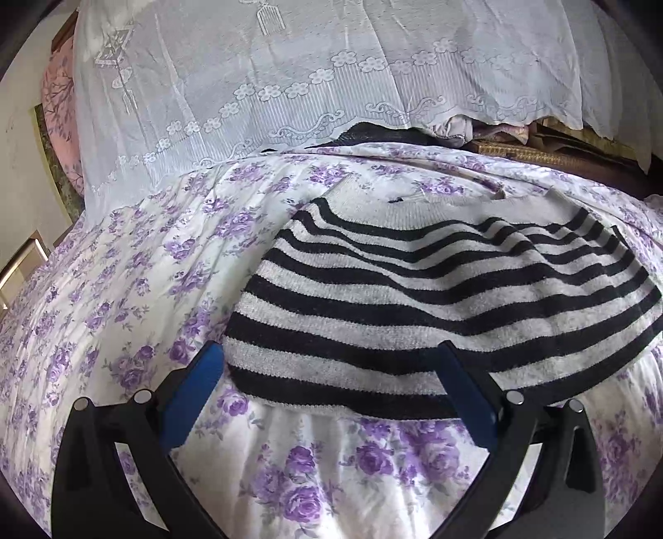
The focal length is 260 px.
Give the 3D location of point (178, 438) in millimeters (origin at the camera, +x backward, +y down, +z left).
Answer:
(-61, 55, 50)

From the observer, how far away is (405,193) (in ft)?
1.005

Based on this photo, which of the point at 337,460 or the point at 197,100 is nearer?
the point at 337,460

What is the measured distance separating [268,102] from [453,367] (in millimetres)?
588

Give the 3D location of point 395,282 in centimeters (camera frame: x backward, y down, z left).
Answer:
(-17.4, 0.7, -4.7)

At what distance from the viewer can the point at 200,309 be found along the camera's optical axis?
18.4cm

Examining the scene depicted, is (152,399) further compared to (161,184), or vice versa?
(161,184)

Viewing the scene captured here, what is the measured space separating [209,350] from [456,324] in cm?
13.8

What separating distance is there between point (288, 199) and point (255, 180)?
0.357 feet

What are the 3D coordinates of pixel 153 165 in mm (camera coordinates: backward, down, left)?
(-529, -291, 473)

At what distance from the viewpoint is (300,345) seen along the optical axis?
0.454 feet

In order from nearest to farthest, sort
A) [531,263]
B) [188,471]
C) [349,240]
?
[188,471] → [531,263] → [349,240]

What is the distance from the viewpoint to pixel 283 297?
6.27 inches

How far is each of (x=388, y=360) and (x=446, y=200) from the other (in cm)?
23.0

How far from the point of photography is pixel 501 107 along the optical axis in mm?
350

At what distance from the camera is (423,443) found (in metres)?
0.101

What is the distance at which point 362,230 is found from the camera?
23.7 cm

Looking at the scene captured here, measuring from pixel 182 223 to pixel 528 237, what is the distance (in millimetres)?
415

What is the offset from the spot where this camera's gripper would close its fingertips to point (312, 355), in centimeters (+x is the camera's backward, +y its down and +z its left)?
(-0.5, 1.1, 0.8)

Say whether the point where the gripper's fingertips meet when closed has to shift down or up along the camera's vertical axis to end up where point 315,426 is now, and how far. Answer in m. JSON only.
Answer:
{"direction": "down", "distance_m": 0.047}

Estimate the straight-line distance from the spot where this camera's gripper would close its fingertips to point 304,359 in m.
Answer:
0.019

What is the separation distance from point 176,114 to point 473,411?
0.737m

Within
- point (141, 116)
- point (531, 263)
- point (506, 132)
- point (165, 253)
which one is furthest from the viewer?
point (141, 116)

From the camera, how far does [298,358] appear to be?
13.4cm

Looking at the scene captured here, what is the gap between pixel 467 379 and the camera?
77 mm

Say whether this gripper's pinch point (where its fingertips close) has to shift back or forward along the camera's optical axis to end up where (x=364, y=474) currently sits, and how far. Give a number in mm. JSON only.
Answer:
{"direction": "back", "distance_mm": 36}

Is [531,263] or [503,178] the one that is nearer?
[531,263]
